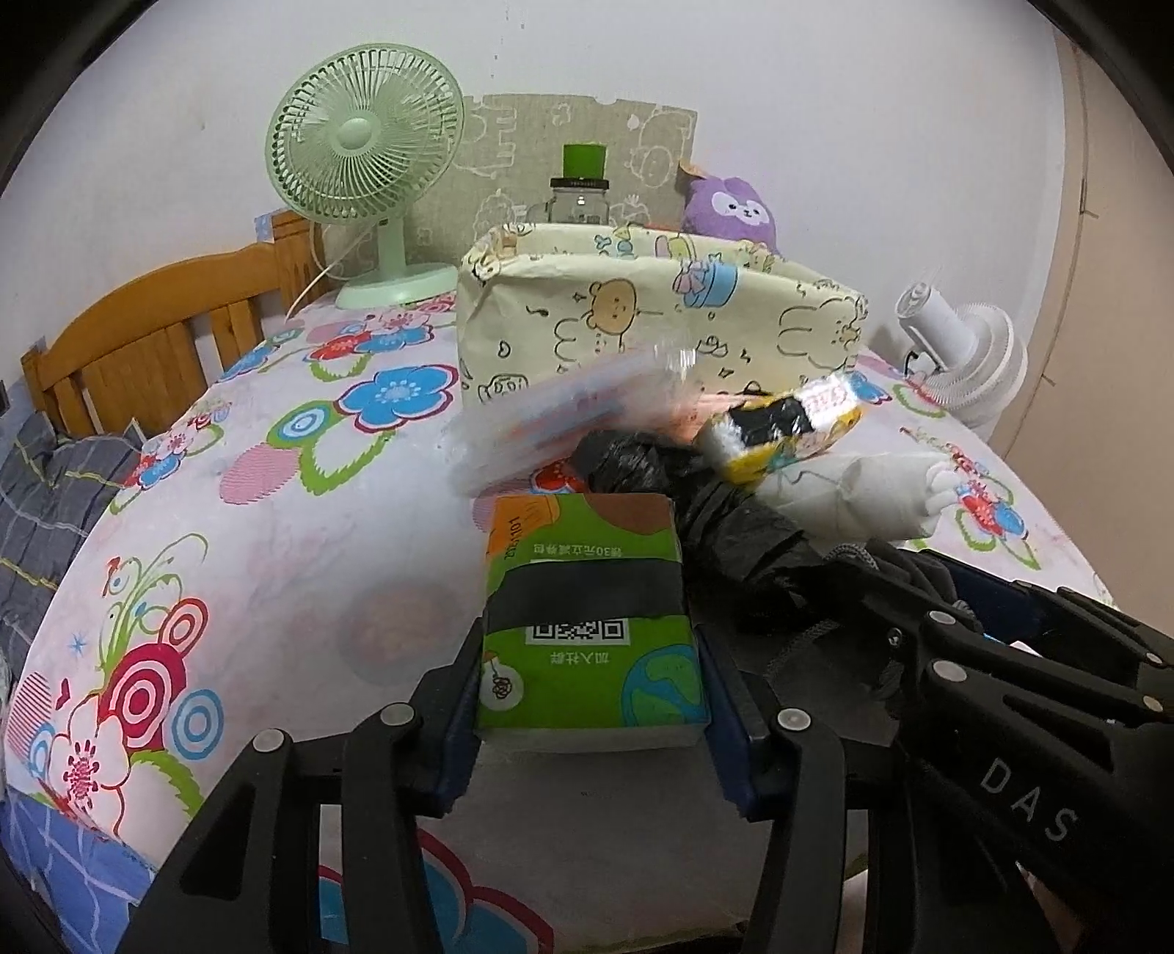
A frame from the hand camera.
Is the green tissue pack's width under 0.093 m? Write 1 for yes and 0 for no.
1

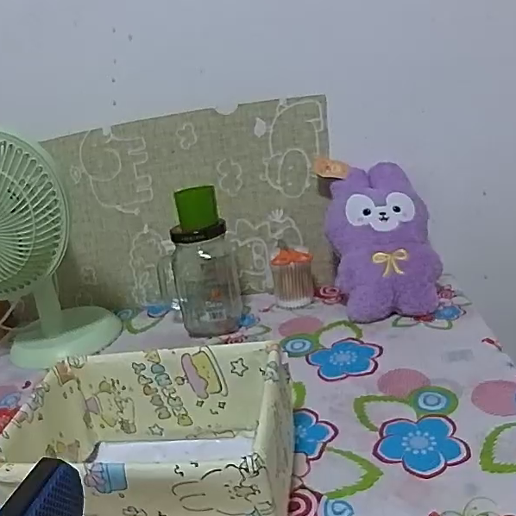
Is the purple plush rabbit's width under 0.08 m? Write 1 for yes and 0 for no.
0

